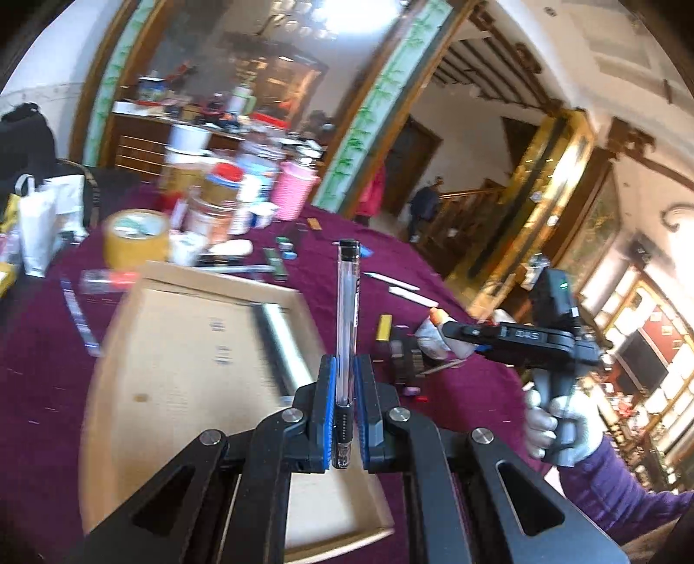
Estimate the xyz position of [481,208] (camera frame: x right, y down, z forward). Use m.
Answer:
(2.056, -1.248, 3.512)

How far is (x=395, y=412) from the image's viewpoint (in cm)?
7.9

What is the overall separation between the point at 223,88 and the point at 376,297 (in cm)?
135.7

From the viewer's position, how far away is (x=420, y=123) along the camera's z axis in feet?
13.601

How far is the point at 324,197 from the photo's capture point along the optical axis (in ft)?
5.050

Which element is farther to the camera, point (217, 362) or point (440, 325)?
point (440, 325)

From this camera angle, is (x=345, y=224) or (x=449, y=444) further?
(x=345, y=224)

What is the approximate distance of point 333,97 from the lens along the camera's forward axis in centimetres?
117.5

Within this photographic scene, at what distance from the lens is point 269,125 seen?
45.2 centimetres

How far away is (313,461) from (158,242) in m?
0.336

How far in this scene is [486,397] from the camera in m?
0.413

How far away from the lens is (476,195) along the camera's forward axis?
3439 millimetres

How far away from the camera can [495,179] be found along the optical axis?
4.203 metres

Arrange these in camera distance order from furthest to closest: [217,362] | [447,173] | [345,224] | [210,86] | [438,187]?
[447,173] > [438,187] > [210,86] > [345,224] > [217,362]

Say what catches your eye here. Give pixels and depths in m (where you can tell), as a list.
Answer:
- black cap (349, 251)
- silver cylinder (284, 343): 0.298 m
- yellow tape roll (135, 237)
- pink cup (293, 193): 0.593 m
- shallow cardboard box (182, 347): 0.231 m

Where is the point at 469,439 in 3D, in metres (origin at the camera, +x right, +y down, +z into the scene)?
(0.036, 0.043, 0.063)

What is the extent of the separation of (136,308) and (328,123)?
141.4 cm

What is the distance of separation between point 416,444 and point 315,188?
1437 mm
